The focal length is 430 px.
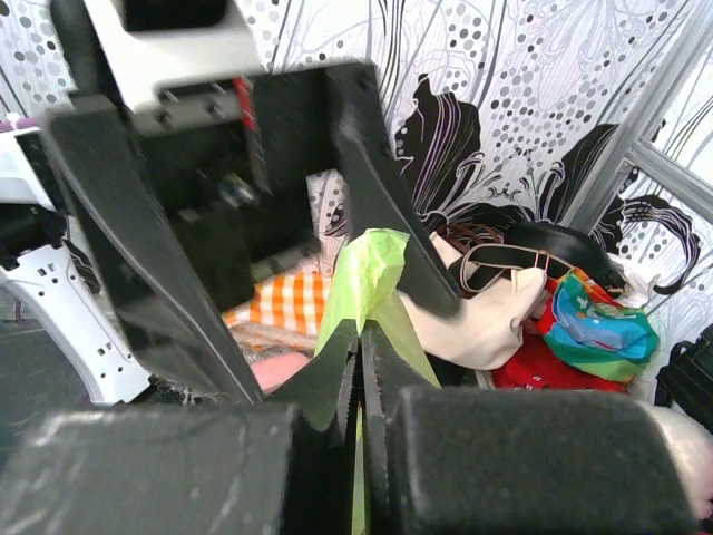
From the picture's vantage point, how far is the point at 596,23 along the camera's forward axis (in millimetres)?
637

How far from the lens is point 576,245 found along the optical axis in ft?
2.41

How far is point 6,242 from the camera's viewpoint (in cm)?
38.5

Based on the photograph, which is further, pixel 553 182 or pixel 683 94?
pixel 553 182

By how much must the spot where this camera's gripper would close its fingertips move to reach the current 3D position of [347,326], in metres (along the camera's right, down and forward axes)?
(-0.003, -0.002, -0.016)

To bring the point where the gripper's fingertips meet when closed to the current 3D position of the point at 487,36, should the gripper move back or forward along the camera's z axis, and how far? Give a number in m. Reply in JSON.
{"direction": "forward", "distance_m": 0.476}

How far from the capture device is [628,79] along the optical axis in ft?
2.32

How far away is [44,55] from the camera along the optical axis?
547 mm

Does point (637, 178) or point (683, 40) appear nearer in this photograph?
point (683, 40)

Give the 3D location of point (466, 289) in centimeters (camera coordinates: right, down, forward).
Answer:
(19.2, 2.8, 77.0)

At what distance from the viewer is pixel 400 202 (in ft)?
0.55

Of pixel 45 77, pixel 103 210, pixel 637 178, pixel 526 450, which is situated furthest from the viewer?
pixel 637 178

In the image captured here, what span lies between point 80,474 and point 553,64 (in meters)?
0.80

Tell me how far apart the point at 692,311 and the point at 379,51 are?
62.4 centimetres

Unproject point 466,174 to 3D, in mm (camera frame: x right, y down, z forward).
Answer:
(197, -181, 789)

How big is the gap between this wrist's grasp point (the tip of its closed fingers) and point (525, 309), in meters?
0.58

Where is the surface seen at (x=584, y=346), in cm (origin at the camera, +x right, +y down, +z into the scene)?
(36.0, 11.5, 68.5)

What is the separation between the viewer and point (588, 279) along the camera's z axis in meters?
0.72

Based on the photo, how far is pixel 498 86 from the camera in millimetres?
682

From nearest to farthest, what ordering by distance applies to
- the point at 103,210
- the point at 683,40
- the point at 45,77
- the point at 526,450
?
the point at 526,450
the point at 103,210
the point at 45,77
the point at 683,40

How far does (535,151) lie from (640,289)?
0.30 meters

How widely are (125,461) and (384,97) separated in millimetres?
698

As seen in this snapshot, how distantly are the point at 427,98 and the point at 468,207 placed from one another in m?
0.25

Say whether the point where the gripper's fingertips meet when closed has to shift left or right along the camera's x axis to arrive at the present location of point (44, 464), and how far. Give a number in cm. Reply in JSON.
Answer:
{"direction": "left", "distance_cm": 2.3}

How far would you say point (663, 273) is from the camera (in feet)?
2.36

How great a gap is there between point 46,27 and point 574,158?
2.753 ft
